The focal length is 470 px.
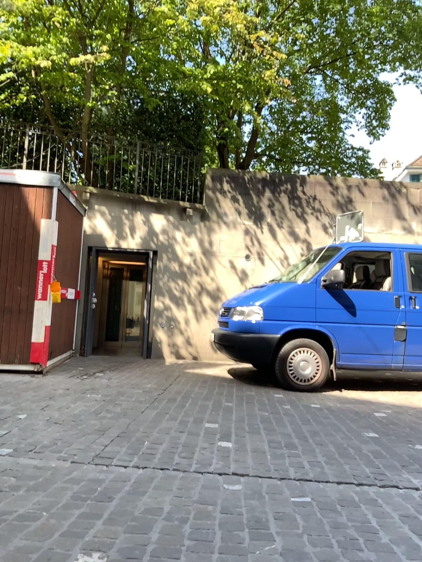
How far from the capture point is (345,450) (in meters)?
3.17

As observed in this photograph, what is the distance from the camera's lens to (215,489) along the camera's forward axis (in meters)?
2.25

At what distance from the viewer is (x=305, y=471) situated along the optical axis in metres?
2.65

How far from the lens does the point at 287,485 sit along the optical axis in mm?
2398

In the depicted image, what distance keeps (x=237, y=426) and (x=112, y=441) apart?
1.03 m

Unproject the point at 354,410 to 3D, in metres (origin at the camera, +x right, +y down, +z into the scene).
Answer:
(1.32, 1.22, 4.37)

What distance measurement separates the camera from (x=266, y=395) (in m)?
4.87

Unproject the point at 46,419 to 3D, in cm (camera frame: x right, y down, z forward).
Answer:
(-123, 104, 350)

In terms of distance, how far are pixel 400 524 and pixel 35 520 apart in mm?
1456

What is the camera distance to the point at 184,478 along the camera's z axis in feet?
7.90

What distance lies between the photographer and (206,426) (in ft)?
11.8

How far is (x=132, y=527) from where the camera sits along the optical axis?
5.78ft

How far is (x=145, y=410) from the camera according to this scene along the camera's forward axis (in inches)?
157

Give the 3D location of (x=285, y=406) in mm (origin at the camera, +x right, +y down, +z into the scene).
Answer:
(692, 1189, 4414)
